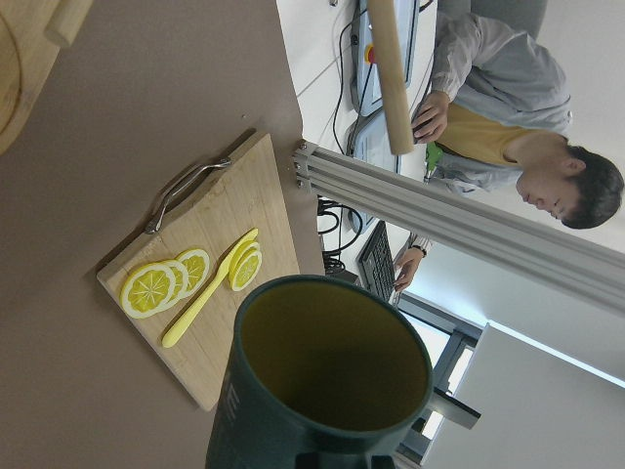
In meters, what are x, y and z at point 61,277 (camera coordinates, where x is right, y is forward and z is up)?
(-0.211, 0.379, -0.034)

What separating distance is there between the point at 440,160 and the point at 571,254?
119.9cm

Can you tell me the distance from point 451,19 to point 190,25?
1.185 m

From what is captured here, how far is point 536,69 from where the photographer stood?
1.262 m

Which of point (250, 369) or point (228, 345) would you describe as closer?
point (250, 369)

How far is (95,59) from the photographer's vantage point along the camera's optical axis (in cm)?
33.4

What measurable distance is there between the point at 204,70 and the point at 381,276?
1097mm

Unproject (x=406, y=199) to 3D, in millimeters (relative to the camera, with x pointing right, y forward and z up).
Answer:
(110, 531, 43)

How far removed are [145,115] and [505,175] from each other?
1436 mm

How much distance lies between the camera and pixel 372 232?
4.240ft

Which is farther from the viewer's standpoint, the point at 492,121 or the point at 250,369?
the point at 492,121

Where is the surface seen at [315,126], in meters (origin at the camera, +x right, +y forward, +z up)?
(0.006, 0.834, 0.202)

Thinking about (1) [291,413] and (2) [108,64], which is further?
(2) [108,64]

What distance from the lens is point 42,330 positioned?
1.259ft

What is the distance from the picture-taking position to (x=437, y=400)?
107.4 centimetres

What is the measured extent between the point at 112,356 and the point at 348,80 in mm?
641

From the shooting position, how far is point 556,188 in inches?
53.68

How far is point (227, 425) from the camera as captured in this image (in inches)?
6.40

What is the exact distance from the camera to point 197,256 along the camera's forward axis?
48.6 cm

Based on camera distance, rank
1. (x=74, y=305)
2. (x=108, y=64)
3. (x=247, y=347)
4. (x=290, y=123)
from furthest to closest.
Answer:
(x=290, y=123)
(x=74, y=305)
(x=108, y=64)
(x=247, y=347)

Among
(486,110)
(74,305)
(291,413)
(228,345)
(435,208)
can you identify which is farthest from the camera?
(486,110)

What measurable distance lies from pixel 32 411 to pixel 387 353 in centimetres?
37.2

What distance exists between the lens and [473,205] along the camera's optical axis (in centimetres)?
50.5
